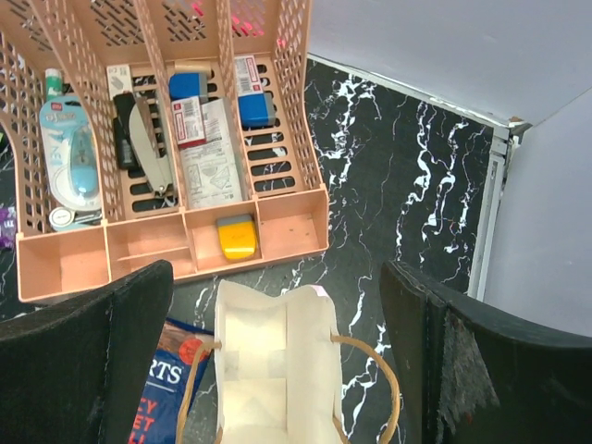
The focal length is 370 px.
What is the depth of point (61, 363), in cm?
7.4
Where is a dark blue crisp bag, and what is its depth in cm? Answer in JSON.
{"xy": [154, 425], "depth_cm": 40.1}
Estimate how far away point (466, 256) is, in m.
0.524
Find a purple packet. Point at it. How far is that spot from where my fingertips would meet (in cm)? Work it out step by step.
Where the fingertips would meet: pixel (276, 266), depth ~ 14.9 cm
Purple packet: pixel (6, 213), depth ~ 42.3 cm
Ahead = object depth - fingertip depth = 42.3 - 14.9 = 27.4 cm
Right of the fingertips ~ -33.2 cm
Down from the fingertips ~ -3.1 cm
Total distance = sqrt(ahead**2 + right**2 + down**2) = sqrt(27.4**2 + (-33.2)**2 + (-3.1)**2) = 43.2 cm
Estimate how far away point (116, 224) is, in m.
0.376
